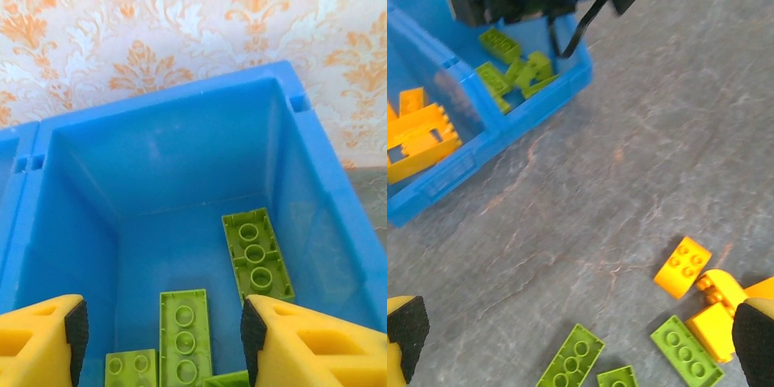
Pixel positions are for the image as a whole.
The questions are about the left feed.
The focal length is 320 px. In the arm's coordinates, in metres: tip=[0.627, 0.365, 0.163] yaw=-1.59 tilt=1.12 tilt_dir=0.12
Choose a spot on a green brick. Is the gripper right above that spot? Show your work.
Green brick: pixel (184, 334)
Going straight down, the gripper lands at: (217, 367)
Offset right in the image ≈ -0.018 m
Offset up in the image ≈ 0.018 m
Image right, in the arm's axes = (cos(yaw), sin(yaw)) = (cos(-1.59), sin(-1.59)) = (-0.019, -1.000)
Image up, in the arm's axes = (-sin(yaw), cos(yaw)) = (1.000, -0.019)
Move = offset right × image right + offset up × image up = -0.018 × (-0.019, -1.000) + 0.018 × (1.000, -0.019) = (0.018, 0.018) m
Target = tip + move = (0.627, 0.365) + (0.018, 0.018) = (0.645, 0.383) m
Distance to move = √(0.018² + 0.018²) = 0.025 m
Lined up (within 0.02 m)? 0.025 ≥ 0.02, so no
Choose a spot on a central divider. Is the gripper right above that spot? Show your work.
Central divider: pixel (23, 210)
Going straight down, the gripper lands at: (217, 367)
Offset right in the image ≈ -0.078 m
Offset up in the image ≈ 0.059 m
Image right, in the arm's axes = (cos(yaw), sin(yaw)) = (cos(-1.59), sin(-1.59)) = (-0.019, -1.000)
Image up, in the arm's axes = (-sin(yaw), cos(yaw)) = (1.000, -0.019)
Move = offset right × image right + offset up × image up = -0.078 × (-0.019, -1.000) + 0.059 × (1.000, -0.019) = (0.060, 0.077) m
Target = tip + move = (0.627, 0.365) + (0.060, 0.077) = (0.687, 0.442) m
Distance to move = √(0.060² + 0.077²) = 0.098 m
Lined up (within 0.02 m)? 0.098 ≥ 0.02, so no
